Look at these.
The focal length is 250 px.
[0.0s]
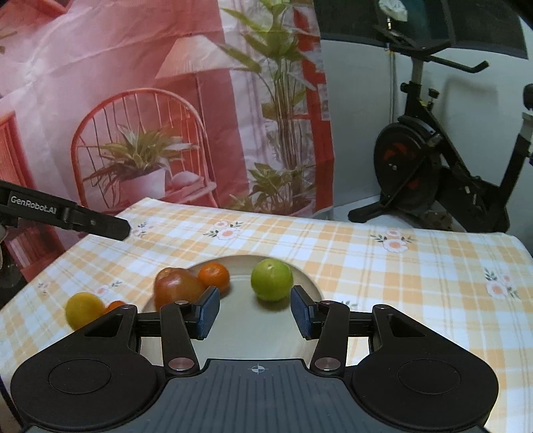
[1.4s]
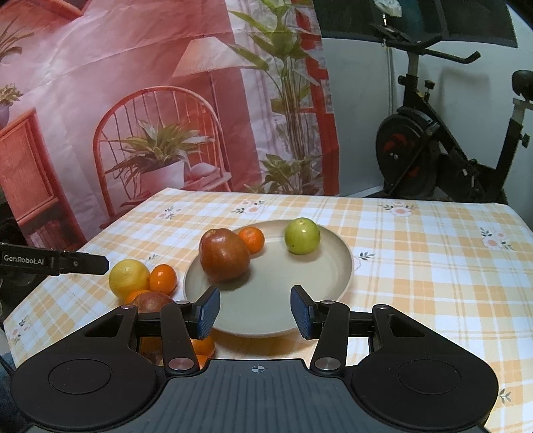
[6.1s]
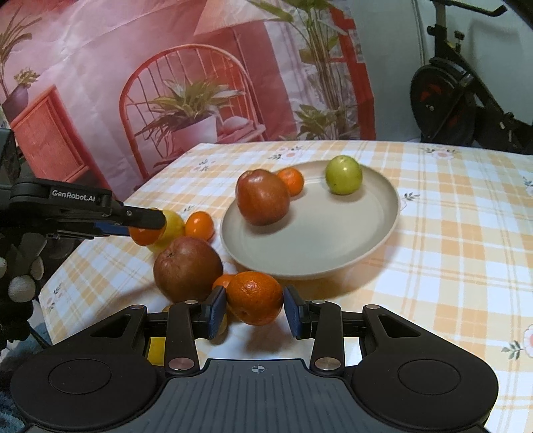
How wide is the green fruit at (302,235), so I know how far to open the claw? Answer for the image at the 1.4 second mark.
0.05 m
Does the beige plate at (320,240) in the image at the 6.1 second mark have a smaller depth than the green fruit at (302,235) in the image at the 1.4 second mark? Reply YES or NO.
YES
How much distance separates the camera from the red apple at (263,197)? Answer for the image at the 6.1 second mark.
0.26 m
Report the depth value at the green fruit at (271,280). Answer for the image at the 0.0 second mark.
0.25 m
